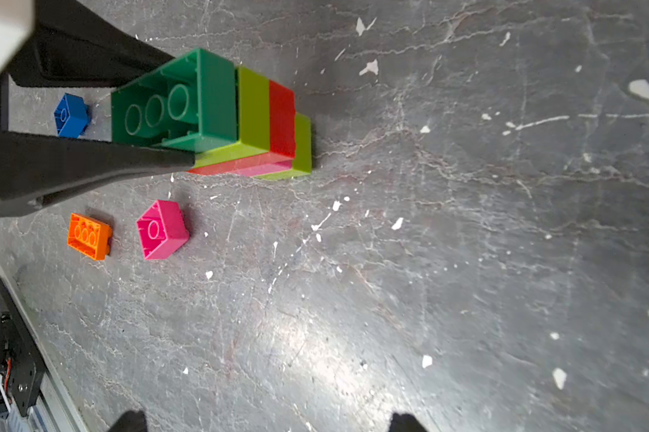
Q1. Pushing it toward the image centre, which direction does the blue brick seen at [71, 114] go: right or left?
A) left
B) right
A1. B) right

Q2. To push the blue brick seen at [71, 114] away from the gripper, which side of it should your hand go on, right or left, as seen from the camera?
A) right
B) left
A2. A) right

